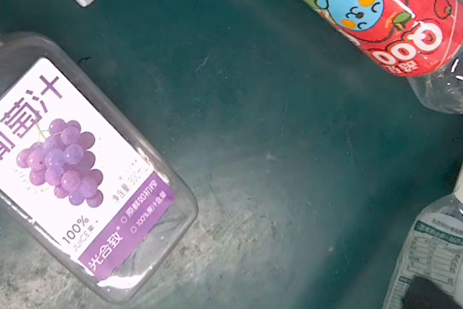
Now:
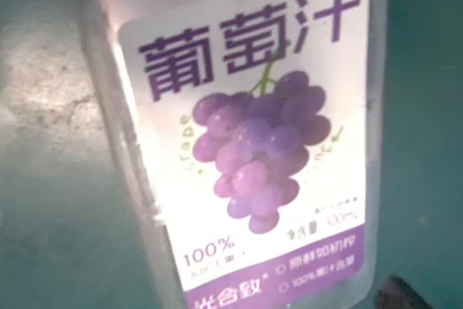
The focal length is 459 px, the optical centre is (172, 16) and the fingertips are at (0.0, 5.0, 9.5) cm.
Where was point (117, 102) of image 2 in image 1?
out of view
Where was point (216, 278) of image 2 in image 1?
[91, 243]
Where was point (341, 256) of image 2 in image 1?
[155, 195]
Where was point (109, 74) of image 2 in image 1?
out of view
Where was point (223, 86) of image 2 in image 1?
[23, 145]
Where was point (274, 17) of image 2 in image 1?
[22, 105]
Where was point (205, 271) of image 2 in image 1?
[81, 241]
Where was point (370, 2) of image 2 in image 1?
[64, 74]
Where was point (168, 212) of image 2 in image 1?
[36, 217]
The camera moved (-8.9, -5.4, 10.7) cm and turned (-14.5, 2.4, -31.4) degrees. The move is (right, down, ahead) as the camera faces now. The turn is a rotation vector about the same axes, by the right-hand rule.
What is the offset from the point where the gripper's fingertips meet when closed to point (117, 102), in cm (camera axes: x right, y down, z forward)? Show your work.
In image 1: out of view, so can't triangulate
Estimated depth ≈ 9.2 cm
Right of the camera = (x − centre x) × depth / focal length = (117 − 172) × 9.2 / 459 = -1.1 cm
Down from the camera = (y − centre y) × depth / focal length = (102 − 16) × 9.2 / 459 = 1.7 cm
Offset = (right, down, depth) − fingertips = (-1.1, 1.7, 9.2) − (0.0, 5.0, 9.5) = (-1.1, -3.3, -0.3) cm
Between the fingers? no
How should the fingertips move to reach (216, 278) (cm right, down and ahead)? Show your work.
In image 1: (91, 243)
Lens distortion: small
With the camera's turn undone = (91, 243) rotated by (14.5, -2.4, 31.4) degrees = (8, 45)
Shift in y = 45 − 278 = -233 px
Pixels from centre = 45 − 16 = 29 px
Depth = (focal length × move down − pixels from centre × move ahead) / shift = (459 × (-5.4) − 29 × 10.7) / (-233) = (-2478.6 − 310.3) / (-233) = -2788.9 / (-233) = 12.0 cm
Right of the camera ≈ 1.2 cm
Down from the camera ≈ 6.4 cm
Offset = (right, down, depth) − fingertips = (1.2, 6.4, 12.0) − (0.0, 5.0, 9.5) = (1.2, 1.4, 2.5) cm
Between the fingers? no
